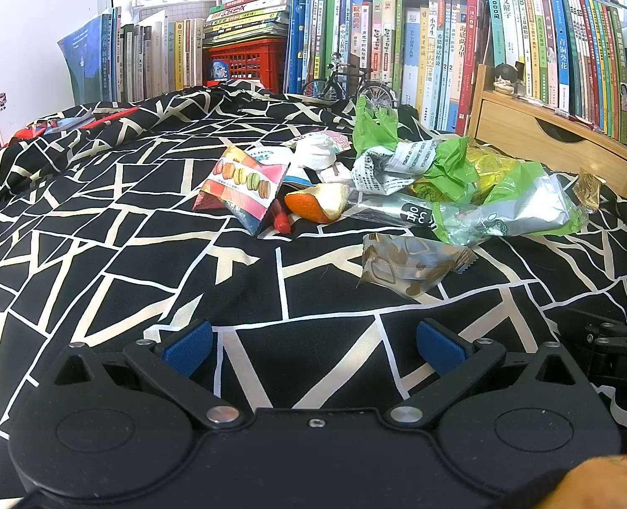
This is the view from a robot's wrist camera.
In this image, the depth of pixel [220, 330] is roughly 0.154 metres.
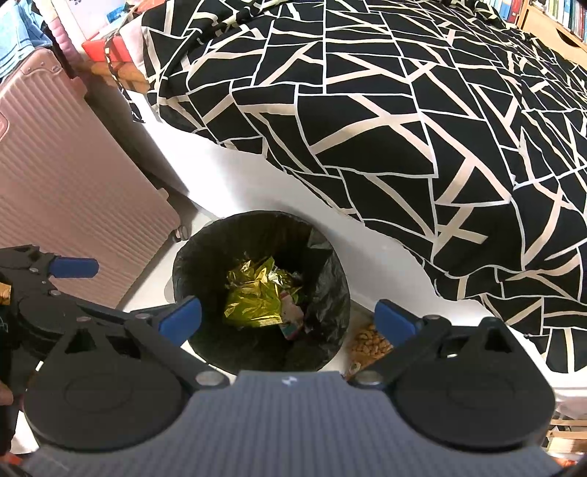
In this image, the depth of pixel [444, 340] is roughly 0.072 metres.
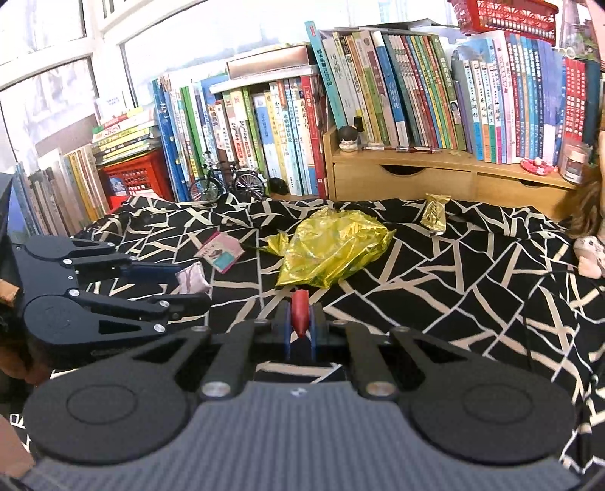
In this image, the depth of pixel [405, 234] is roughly 0.392 metres.
